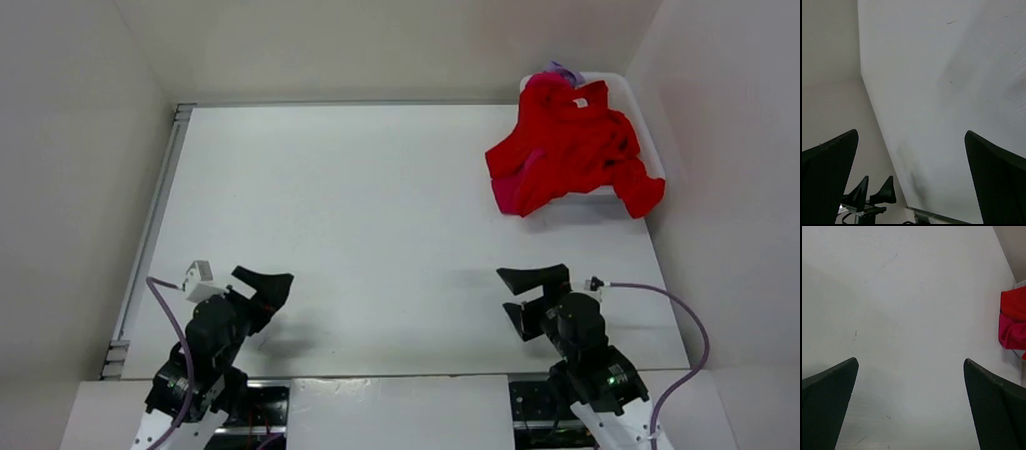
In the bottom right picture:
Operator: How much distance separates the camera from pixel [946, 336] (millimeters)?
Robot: Around 356mm
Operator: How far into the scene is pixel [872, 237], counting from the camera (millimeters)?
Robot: Around 235mm
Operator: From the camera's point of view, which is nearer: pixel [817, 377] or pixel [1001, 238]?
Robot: Pixel [817, 377]
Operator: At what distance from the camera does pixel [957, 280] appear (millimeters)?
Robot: Around 396mm
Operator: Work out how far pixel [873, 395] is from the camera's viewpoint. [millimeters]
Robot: Around 228mm
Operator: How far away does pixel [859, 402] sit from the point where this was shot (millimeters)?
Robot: Around 214mm
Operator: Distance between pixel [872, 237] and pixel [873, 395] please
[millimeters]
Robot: Around 200mm
